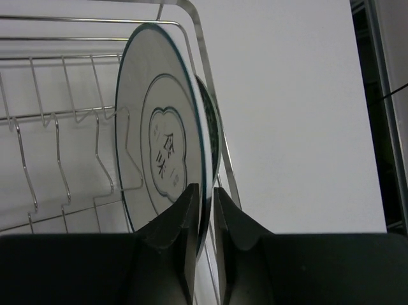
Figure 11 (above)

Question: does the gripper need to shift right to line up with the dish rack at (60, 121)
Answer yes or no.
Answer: No

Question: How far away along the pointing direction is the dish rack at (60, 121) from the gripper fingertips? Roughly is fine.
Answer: Approx. 6 inches

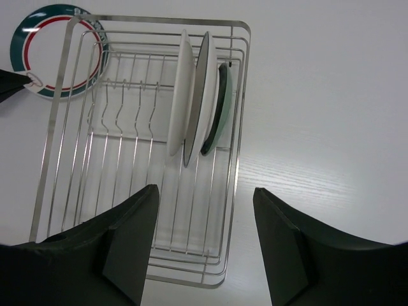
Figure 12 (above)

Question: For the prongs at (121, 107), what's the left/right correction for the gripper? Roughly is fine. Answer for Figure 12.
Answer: Left 7 inches

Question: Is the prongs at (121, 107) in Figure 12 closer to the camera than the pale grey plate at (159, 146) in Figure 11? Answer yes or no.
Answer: No

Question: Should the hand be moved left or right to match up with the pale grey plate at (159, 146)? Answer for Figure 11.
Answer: Left

